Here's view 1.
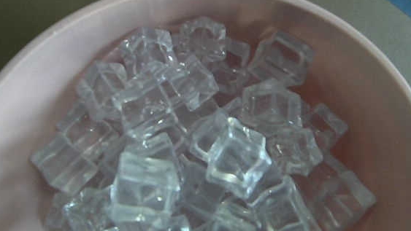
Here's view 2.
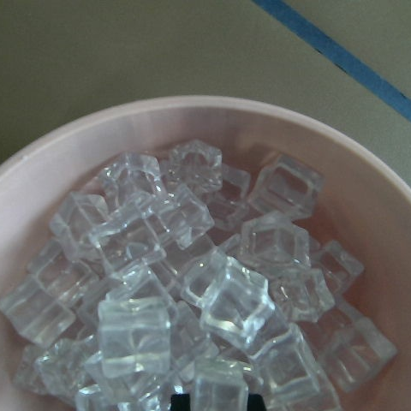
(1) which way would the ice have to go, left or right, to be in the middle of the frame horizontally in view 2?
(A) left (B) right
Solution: B
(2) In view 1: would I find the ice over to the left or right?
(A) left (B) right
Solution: B
